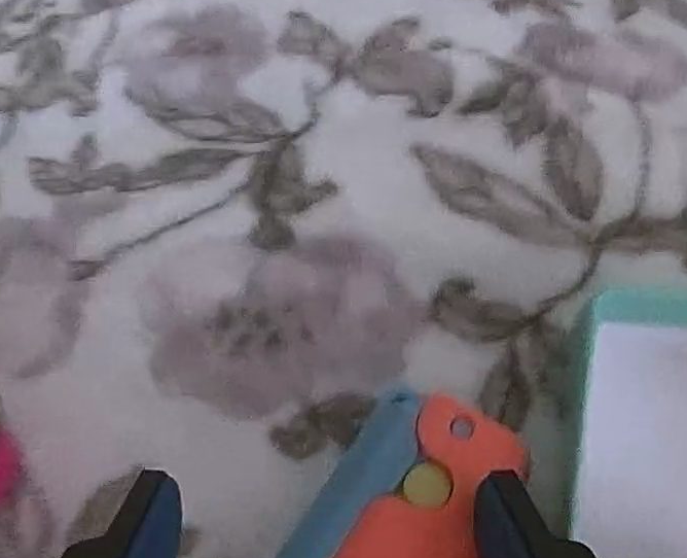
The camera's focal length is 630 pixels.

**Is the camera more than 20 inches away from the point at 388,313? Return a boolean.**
false

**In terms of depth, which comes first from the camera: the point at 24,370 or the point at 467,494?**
The point at 467,494 sits closer.

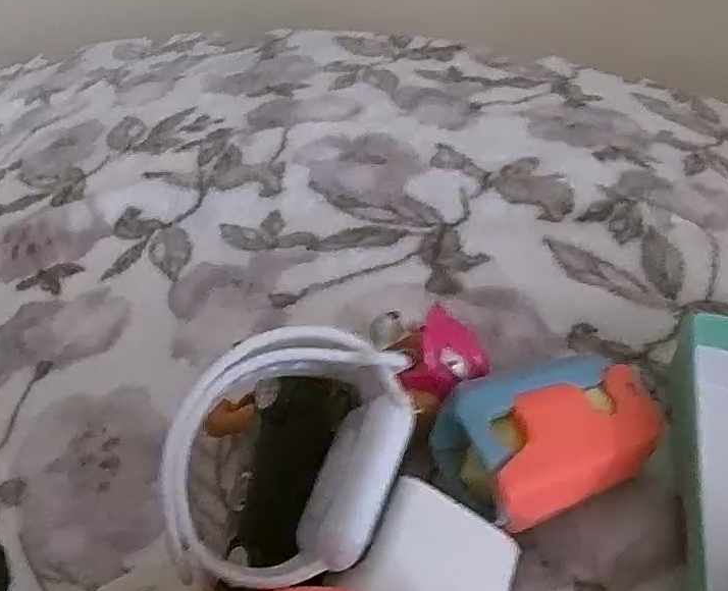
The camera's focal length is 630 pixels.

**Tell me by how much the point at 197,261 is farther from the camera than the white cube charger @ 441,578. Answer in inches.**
5.3 inches.

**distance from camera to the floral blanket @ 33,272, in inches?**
Around 10.8 inches.

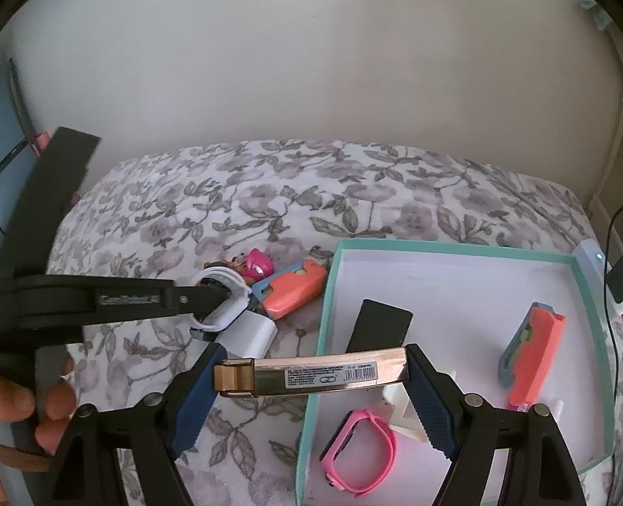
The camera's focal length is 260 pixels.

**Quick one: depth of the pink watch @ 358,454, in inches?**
The depth is 5.8 inches.

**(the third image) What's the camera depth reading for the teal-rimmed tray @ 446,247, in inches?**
It's about 9.2 inches away.

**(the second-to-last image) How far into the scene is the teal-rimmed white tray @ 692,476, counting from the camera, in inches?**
5.9 inches, roughly.

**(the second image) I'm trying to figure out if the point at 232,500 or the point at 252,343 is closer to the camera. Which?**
That would be the point at 252,343.

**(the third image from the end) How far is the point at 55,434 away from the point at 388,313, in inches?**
Somewhere around 3.9 inches.

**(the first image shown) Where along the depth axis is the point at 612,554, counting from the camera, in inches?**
Looks like 5.1 inches.

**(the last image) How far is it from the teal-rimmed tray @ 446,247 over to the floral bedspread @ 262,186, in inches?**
About 10.9 inches, straight-line.

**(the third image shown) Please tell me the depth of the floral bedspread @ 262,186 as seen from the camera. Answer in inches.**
Roughly 15.5 inches from the viewpoint.

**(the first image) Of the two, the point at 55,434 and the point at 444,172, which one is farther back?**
Farther: the point at 444,172

